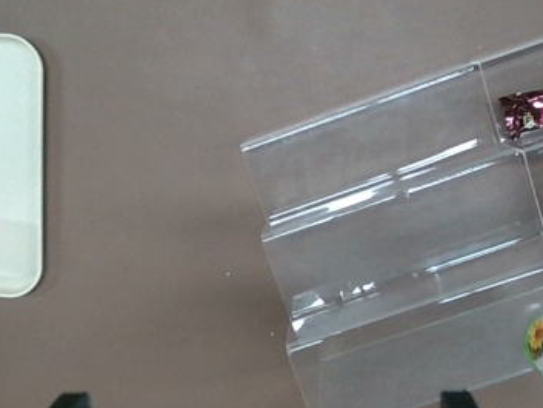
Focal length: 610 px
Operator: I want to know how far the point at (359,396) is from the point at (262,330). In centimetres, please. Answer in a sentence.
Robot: In the real scene, the point at (359,396) and the point at (262,330) are separated by 14.1 cm, point to point.
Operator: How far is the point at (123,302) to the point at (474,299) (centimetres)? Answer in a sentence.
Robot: Measured point to point, the point at (123,302) and the point at (474,299) are 34.4 cm apart.
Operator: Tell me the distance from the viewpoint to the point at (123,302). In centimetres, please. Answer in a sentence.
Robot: The point at (123,302) sits 63.2 cm from the camera.
